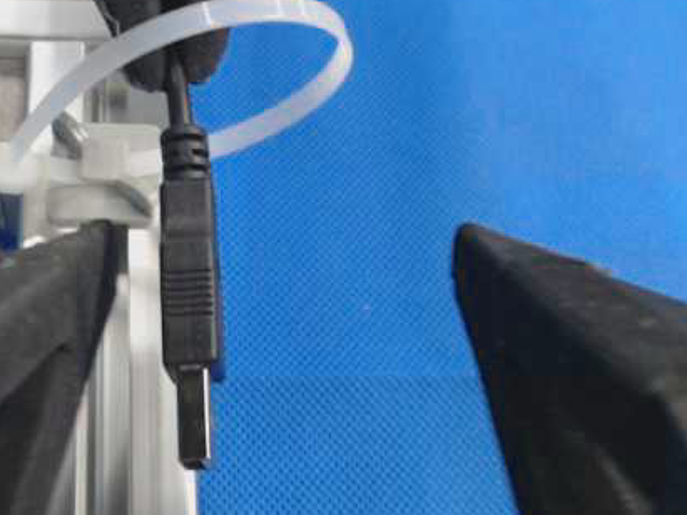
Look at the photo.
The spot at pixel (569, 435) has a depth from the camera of 12.5 cm.
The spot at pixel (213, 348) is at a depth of 14.1 cm.
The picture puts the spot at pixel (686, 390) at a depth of 8.7 cm.
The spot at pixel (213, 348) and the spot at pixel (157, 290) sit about 4.9 cm from each other.
